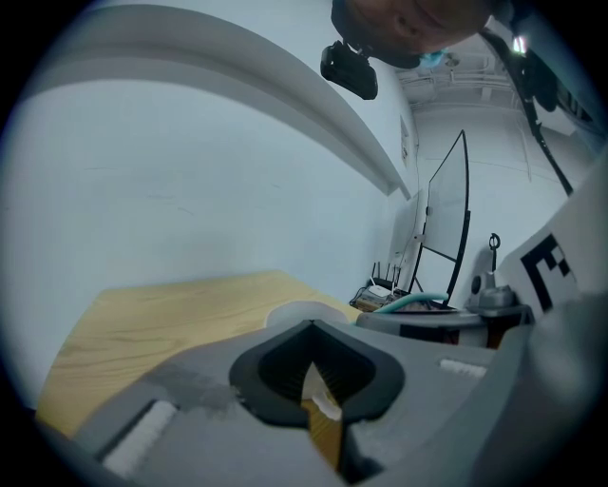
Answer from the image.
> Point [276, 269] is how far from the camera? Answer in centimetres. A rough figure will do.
54 cm
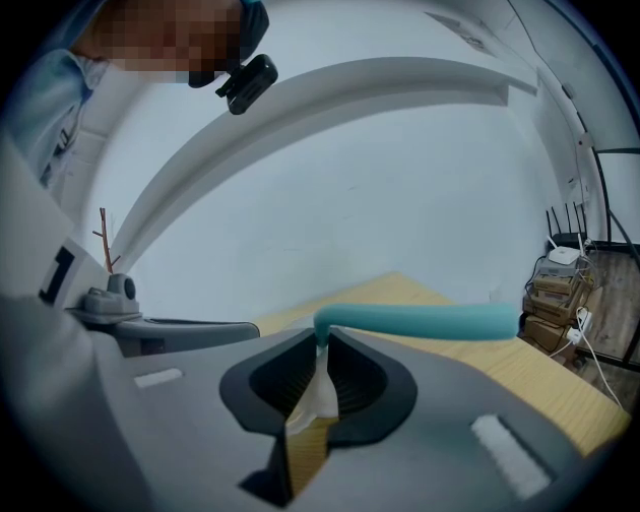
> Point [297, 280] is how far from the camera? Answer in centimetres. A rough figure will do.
53 cm
